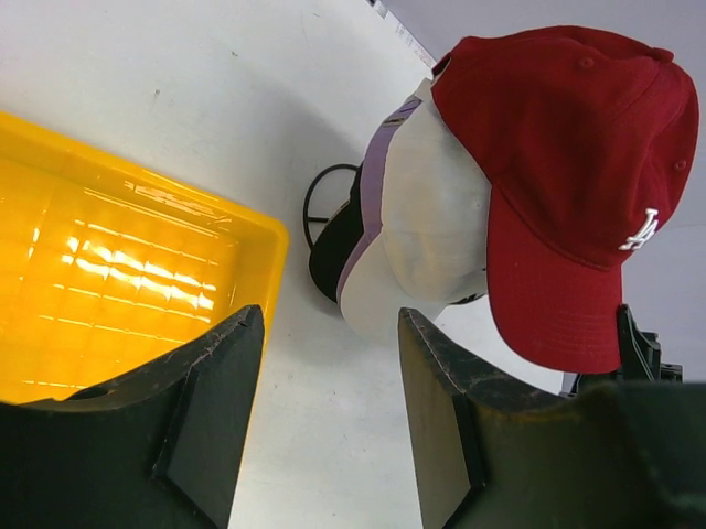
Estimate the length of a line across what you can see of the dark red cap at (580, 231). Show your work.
Physical span ≈ 23.3 cm
Edge pixels: (556, 28), (598, 371)
Span in pixels = √((598 − 556)² + (371 − 28)²) = 346 px
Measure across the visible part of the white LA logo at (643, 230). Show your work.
Physical span ≈ 2.8 cm
Edge pixels: (630, 249), (657, 212)
Span in pixels = √((657 − 630)² + (249 − 212)²) = 46 px
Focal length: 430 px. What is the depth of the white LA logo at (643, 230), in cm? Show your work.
Distance = focal length × physical span ÷ span in pixels = 430 × 2.8 ÷ 46 = 26.2 cm
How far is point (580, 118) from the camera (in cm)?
25.6
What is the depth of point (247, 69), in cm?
46.2
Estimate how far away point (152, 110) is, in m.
0.396
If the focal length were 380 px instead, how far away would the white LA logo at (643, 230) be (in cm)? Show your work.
Distance = focal length × physical span ÷ span in pixels = 380 × 2.8 ÷ 46 = 23.1 cm
